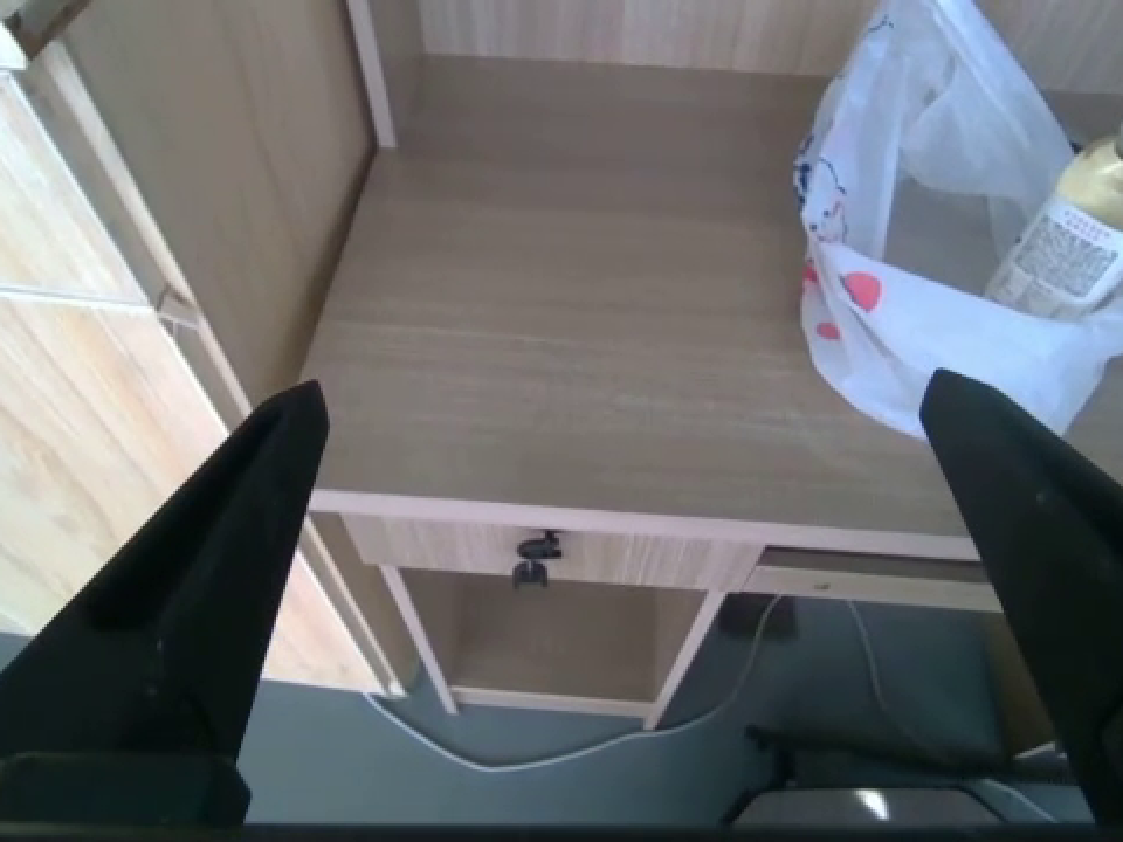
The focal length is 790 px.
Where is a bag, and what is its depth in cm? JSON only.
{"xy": [932, 162], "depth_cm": 60.3}
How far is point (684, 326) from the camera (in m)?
0.534
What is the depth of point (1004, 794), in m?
1.030
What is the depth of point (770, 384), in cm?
50.8
